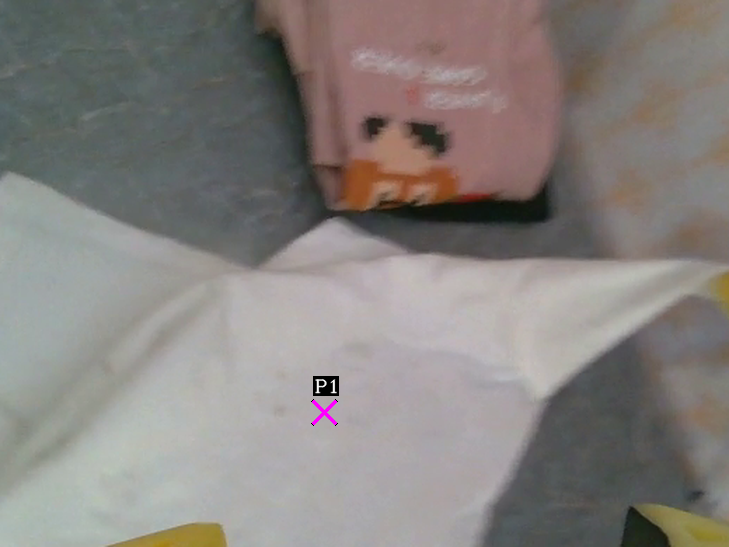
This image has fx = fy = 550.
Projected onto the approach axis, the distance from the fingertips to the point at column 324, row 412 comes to 10 inches.
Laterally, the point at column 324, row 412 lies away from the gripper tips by 3 inches left.
